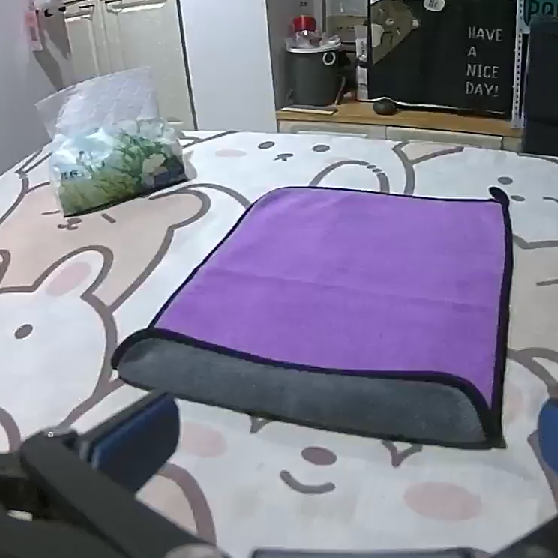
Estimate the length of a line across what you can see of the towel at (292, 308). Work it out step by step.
Actual size ≈ 30.7 cm
Edge pixels: (165, 301), (507, 321)
Size in pixels = √((507 - 165)² + (321 - 301)²) = 343 px
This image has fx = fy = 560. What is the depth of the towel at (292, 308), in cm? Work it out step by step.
Depth = focal length × actual size / size in pixels = 560 × 30.7 / 343 = 50.1 cm
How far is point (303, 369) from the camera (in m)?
0.403
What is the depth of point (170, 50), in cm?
237.4
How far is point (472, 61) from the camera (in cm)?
213.3
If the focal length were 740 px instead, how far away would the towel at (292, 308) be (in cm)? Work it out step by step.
Depth = focal length × actual size / size in pixels = 740 × 30.7 / 343 = 66.2 cm
